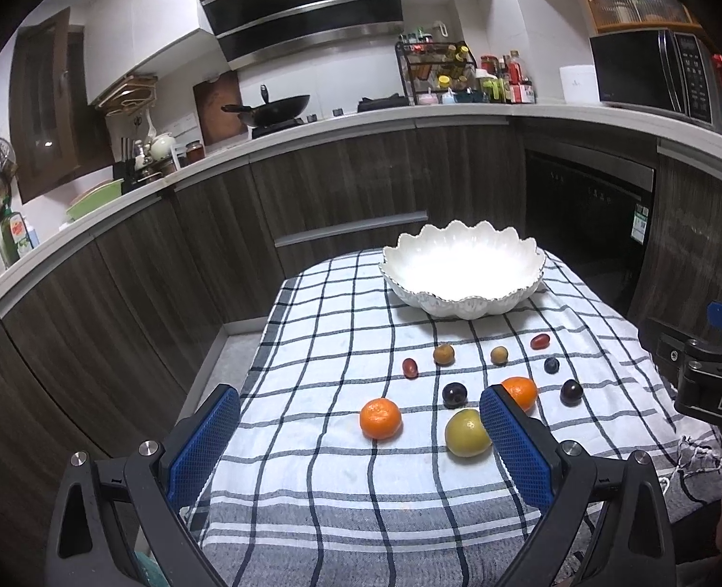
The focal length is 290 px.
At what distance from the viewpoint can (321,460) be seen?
0.888 feet

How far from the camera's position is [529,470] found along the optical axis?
0.062m

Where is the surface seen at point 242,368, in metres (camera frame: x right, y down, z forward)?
(-0.493, 0.307, 1.112)

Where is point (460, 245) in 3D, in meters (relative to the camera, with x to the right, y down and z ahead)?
(0.205, -0.099, 0.571)

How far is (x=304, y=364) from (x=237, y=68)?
61.84 inches

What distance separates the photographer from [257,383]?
38.3 cm

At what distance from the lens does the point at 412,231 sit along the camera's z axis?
3.519 feet

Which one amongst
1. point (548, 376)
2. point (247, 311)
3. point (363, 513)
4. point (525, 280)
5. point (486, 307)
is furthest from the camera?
point (247, 311)

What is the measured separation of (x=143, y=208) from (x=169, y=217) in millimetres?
154

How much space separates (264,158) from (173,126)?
93.9 cm

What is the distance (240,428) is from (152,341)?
714 mm

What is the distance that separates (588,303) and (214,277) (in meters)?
1.275

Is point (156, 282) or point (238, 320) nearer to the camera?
point (156, 282)

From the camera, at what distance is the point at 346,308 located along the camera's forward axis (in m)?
0.507

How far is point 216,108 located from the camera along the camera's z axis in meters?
1.206

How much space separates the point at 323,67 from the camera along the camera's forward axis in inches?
45.52

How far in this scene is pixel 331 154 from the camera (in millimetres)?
916

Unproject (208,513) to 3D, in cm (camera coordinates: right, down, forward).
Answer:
(-16.0, 22.9, 21.0)

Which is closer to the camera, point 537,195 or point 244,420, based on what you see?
point 244,420

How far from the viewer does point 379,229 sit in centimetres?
106.8

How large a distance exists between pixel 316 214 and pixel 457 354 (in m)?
0.815

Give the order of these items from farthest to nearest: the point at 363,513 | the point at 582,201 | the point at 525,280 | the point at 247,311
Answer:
the point at 247,311, the point at 582,201, the point at 525,280, the point at 363,513

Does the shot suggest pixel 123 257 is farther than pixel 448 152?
No
